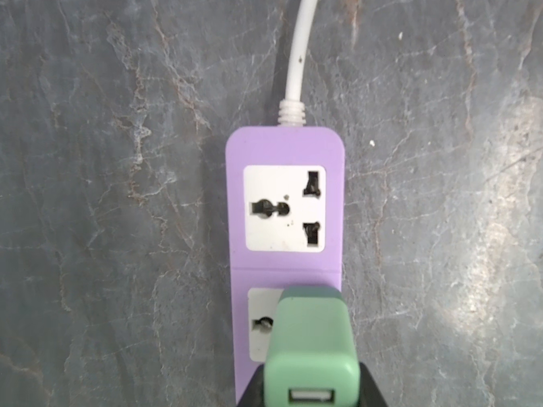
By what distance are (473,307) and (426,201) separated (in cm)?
6.2

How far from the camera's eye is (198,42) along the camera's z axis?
0.144m

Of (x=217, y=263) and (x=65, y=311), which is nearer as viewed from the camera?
(x=217, y=263)

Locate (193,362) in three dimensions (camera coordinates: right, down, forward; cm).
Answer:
(-4.5, 8.9, 16.5)

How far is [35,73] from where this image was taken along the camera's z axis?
163 millimetres

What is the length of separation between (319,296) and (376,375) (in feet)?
0.280

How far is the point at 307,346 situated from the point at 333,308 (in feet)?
0.069

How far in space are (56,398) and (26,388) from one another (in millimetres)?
20

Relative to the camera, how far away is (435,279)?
0.131m

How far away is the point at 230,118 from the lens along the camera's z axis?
14.5cm

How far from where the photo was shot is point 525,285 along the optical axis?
0.398 ft

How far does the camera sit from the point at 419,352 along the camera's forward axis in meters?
0.137

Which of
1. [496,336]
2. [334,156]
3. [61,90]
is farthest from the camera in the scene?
[61,90]

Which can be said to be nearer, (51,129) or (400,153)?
(400,153)

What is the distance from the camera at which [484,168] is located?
121 mm

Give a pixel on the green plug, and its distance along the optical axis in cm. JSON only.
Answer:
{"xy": [311, 343], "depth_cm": 7.3}

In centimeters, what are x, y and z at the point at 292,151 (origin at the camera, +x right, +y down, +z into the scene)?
(0.9, -1.9, 10.8)

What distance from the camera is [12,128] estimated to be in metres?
0.170
